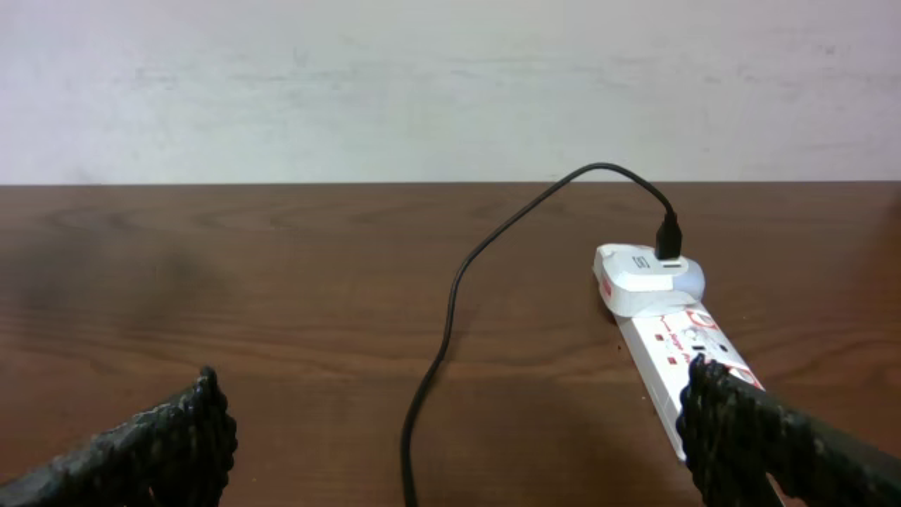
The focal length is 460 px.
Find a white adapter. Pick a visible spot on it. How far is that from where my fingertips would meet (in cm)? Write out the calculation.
Where the fingertips would meet: at (445, 419), depth ≈ 9.5 cm
White adapter: at (652, 289), depth ≈ 31.8 cm
Ahead = object depth - fingertip depth = 31.8 - 9.5 = 22.3 cm
Right of the fingertips ≈ 14.4 cm
Down from the fingertips ≈ -0.8 cm
Total distance = √(ahead² + right² + down²) = √(22.3² + 14.4² + (-0.8)²) = 26.6 cm
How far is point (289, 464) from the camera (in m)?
0.267
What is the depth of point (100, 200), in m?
0.598
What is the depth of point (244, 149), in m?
0.604
